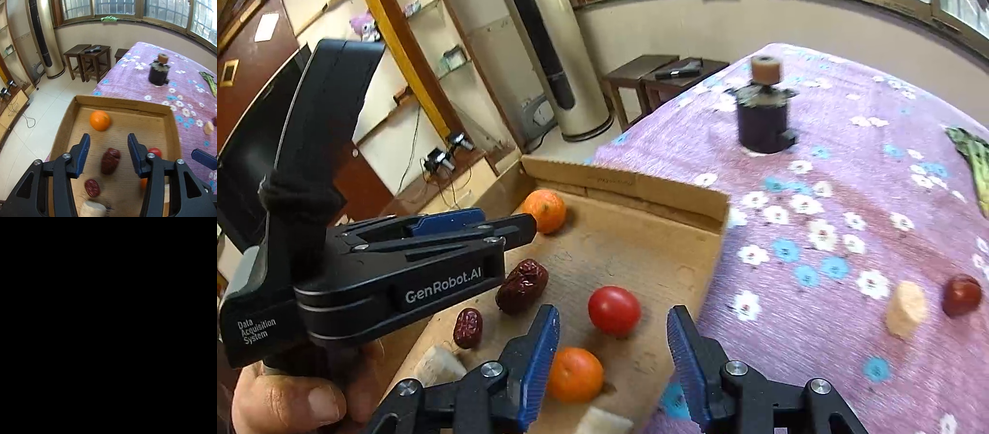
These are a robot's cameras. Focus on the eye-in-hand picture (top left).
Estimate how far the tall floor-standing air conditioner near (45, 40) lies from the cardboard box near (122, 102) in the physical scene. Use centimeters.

164.4cm

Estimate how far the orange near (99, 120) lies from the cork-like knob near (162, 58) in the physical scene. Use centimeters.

23.8cm

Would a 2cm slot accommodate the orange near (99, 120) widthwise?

no

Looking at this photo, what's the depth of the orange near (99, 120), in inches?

6.7in

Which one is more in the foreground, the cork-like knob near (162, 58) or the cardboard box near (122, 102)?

the cardboard box

